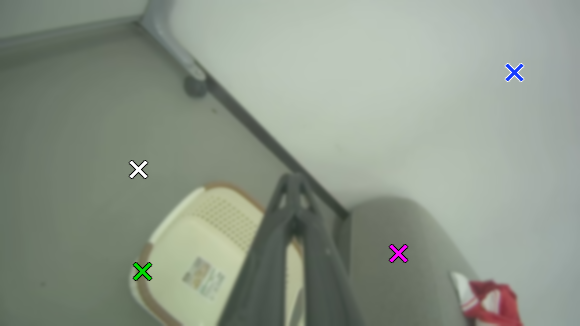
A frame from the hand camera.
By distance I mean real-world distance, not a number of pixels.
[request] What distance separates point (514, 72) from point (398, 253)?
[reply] 51.2 cm.
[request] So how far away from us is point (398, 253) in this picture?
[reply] 58.0 cm.
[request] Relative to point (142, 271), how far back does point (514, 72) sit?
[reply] 19.6 cm.
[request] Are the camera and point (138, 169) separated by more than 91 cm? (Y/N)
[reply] N.
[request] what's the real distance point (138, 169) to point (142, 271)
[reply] 25.9 cm.
